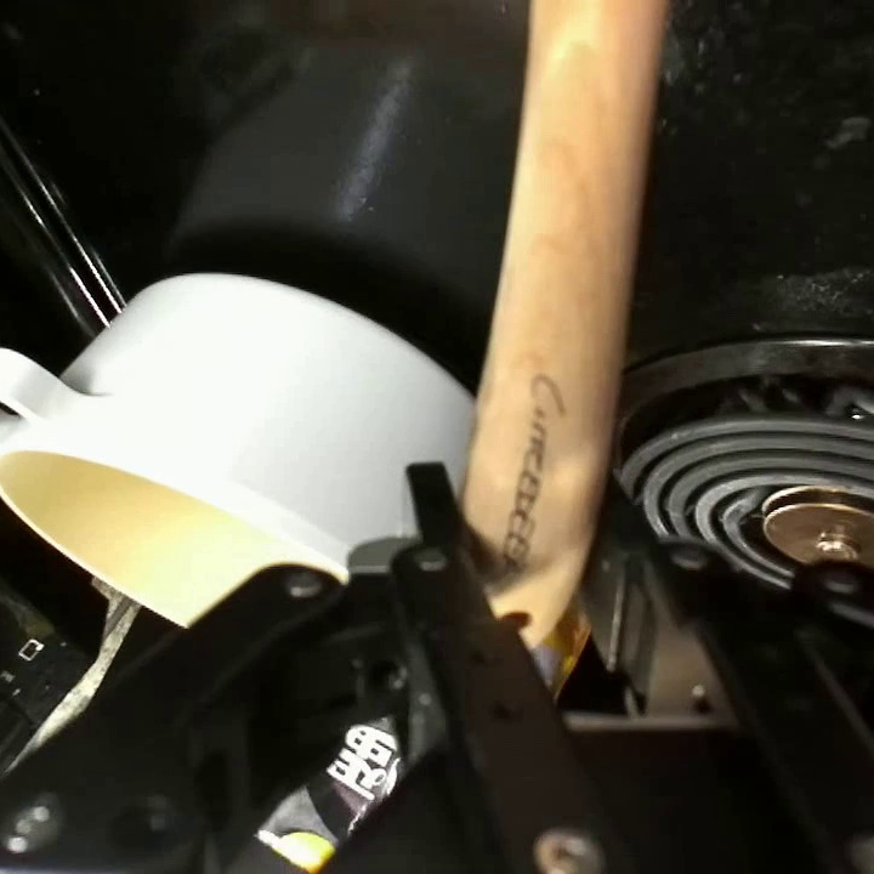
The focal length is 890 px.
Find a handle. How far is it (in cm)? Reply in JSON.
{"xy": [594, 46], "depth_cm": 12.8}
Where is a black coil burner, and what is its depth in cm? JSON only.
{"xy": [799, 469], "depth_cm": 34.8}
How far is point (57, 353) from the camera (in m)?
0.49
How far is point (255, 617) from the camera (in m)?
0.11
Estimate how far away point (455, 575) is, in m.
0.12
